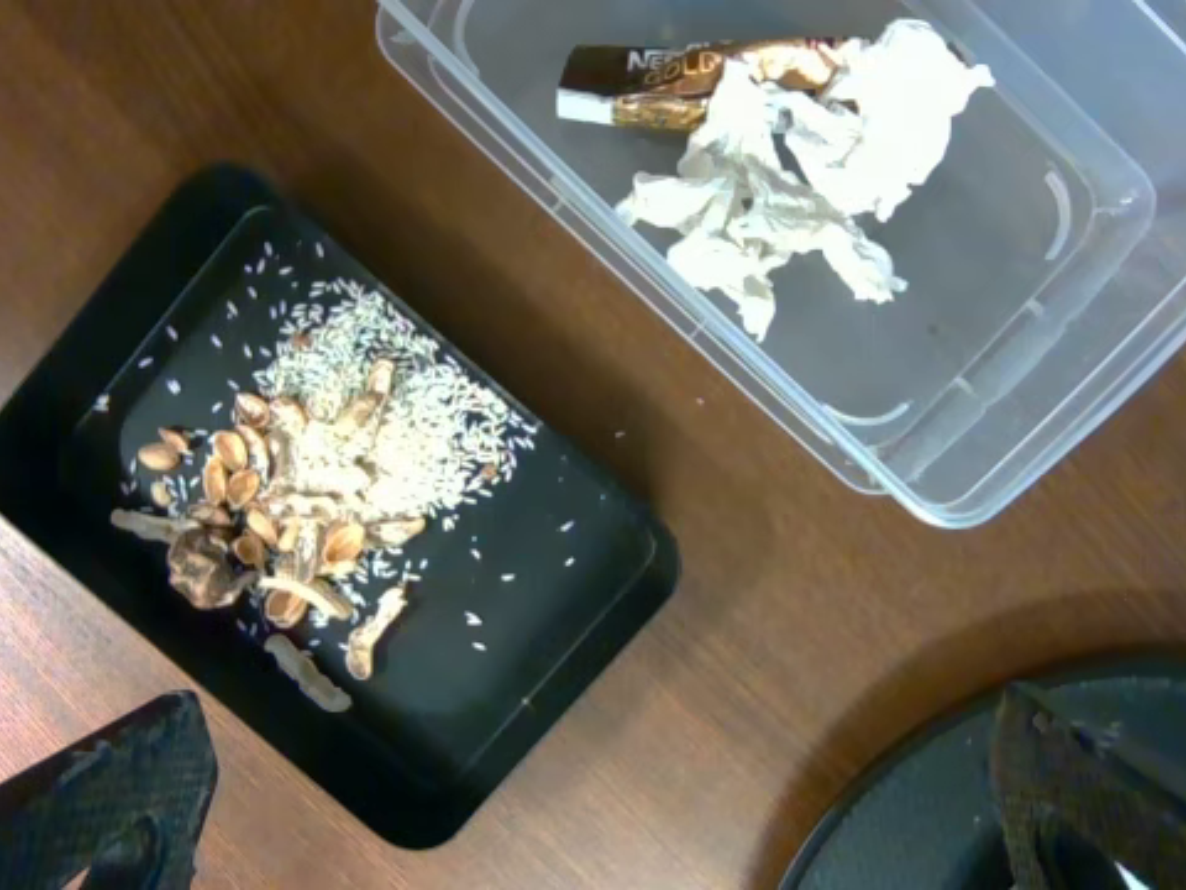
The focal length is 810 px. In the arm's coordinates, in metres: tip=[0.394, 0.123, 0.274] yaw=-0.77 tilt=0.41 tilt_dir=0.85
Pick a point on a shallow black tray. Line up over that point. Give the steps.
Shallow black tray: pixel (460, 705)
Spot straight below the gripper: (619, 498)
Offset right in the image ≈ -0.074 m
Offset up in the image ≈ -0.101 m
Image right, in the arm's axes = (cos(yaw), sin(yaw)) = (cos(-0.77), sin(-0.77)) = (0.718, -0.696)
Image up, in the arm's axes = (-sin(yaw), cos(yaw)) = (0.696, 0.718)
Move = offset right × image right + offset up × image up = -0.074 × (0.718, -0.696) + (-0.101) × (0.696, 0.718) = (-0.123, -0.021) m
Goal = tip + move = (0.394, 0.123) + (-0.123, -0.021) = (0.271, 0.102) m
Distance to move = √((-0.123)² + (-0.021)²) = 0.125 m
Lined up before the move (within 0.02 m)? 0.125 ≥ 0.02, so no
